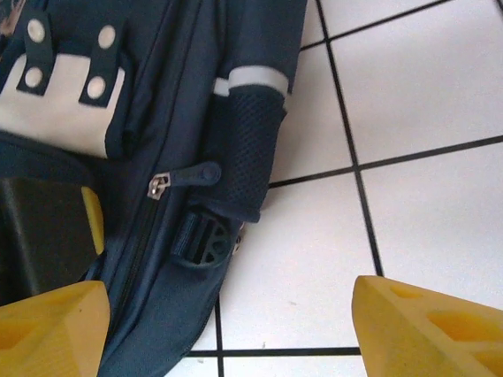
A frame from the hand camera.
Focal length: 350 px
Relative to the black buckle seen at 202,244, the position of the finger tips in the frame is lower.
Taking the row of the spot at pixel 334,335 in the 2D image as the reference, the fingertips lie above it.
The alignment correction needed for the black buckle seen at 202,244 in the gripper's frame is 12 mm left and 50 mm down.
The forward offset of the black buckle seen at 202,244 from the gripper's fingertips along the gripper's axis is 84 mm.
